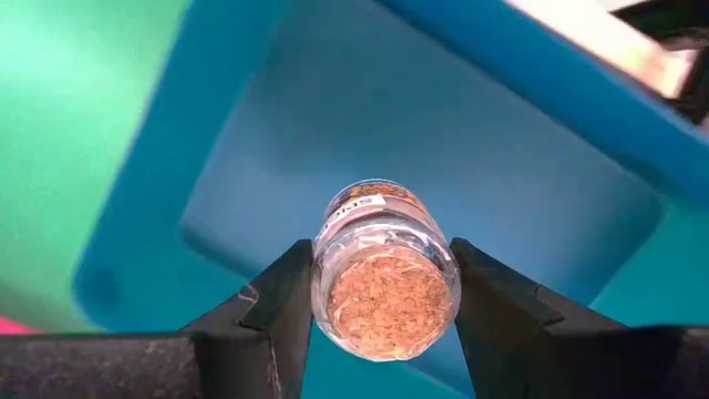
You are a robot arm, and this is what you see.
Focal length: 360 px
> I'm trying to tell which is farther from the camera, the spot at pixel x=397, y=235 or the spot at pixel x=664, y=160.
The spot at pixel x=664, y=160
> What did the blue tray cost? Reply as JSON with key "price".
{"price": "can't tell from the photo"}
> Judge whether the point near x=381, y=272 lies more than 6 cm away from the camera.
Yes
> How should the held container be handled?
Grip gently and avoid dropping it.
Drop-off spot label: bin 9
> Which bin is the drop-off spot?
Bin 9
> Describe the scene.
A dark two-fingered gripper holds a small clear container of orange-pink flakes. Below it is a blue tray, out of focus, with a green surface to the left. Something pale with dark items is partly visible at the top right.
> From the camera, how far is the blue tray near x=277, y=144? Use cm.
19.8 cm
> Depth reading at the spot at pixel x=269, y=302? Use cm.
6.8 cm
